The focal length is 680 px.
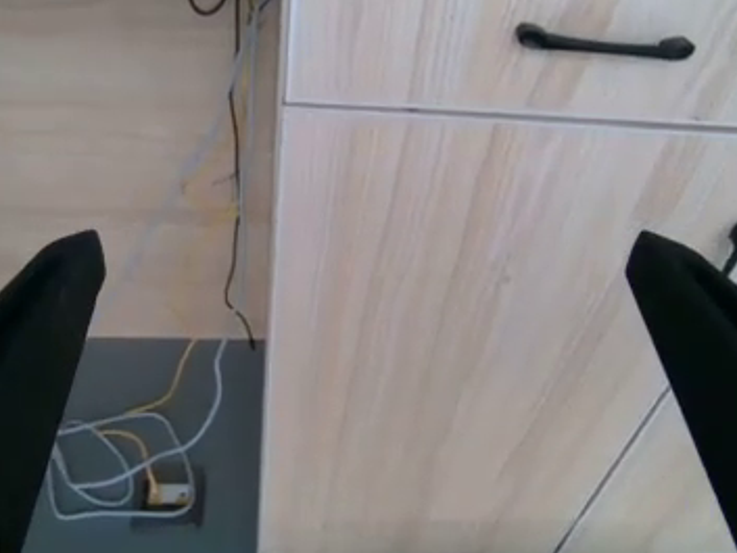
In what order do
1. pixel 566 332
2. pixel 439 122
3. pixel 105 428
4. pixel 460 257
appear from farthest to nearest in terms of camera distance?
pixel 105 428 > pixel 566 332 > pixel 460 257 > pixel 439 122

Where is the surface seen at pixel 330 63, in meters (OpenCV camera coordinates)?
(-0.029, -0.155, 0.509)

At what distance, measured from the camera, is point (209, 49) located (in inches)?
40.15

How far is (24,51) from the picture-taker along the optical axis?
3.245 ft

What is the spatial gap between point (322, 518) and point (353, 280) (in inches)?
18.53

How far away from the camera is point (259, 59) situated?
3.350ft

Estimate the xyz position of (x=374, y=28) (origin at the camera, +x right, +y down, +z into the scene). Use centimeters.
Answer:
(0.3, -17.5, 49.3)

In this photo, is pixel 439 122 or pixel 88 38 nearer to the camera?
pixel 439 122

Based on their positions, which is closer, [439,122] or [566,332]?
[439,122]

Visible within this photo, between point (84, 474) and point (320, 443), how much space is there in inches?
22.60

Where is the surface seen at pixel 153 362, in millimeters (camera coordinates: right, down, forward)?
(-427, 170, 1351)

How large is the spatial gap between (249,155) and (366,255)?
562 mm

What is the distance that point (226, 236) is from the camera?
1.26 metres

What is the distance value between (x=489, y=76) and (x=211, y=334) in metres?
1.03

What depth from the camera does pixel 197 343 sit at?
4.550 ft

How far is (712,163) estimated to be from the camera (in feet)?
2.00

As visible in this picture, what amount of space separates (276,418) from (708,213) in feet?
1.62

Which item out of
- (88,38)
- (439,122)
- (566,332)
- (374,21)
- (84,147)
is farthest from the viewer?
(84,147)

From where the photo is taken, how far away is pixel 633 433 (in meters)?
0.90

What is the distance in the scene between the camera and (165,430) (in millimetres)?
1260

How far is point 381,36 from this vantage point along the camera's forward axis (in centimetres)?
49.9

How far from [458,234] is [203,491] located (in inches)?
31.10

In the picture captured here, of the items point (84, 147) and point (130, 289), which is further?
point (130, 289)
